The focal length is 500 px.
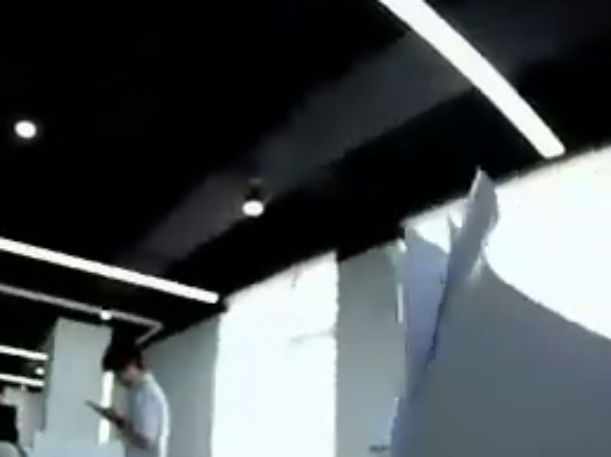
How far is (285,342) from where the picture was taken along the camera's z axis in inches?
162.08

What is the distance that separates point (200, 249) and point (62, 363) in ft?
7.96

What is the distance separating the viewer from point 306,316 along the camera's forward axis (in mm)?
4016

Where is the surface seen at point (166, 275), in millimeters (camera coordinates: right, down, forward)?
(-1334, 405, 4686)

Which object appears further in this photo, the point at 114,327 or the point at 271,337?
the point at 114,327

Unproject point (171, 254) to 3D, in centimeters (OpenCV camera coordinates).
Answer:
(-119.3, 19.1, 437.3)

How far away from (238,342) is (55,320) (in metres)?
2.64

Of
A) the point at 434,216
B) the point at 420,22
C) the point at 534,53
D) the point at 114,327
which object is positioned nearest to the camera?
the point at 420,22

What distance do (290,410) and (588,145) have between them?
2895 millimetres

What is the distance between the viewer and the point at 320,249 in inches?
162.46

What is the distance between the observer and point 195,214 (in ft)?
12.51

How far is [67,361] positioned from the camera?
5187 millimetres

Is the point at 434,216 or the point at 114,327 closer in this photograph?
the point at 434,216

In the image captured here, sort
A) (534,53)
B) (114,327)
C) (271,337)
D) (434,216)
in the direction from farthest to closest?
(114,327) → (271,337) → (434,216) → (534,53)

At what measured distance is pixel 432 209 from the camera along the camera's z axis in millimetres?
3339

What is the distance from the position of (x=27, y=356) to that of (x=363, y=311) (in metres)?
4.73

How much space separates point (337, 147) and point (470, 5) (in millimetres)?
1254

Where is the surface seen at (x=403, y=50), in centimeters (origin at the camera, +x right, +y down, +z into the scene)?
(45.2, -90.9, 236.6)

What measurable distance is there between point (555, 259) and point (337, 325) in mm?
1684

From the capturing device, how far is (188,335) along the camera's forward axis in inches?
216.79

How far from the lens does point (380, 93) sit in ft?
8.69

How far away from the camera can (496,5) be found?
2.09 m
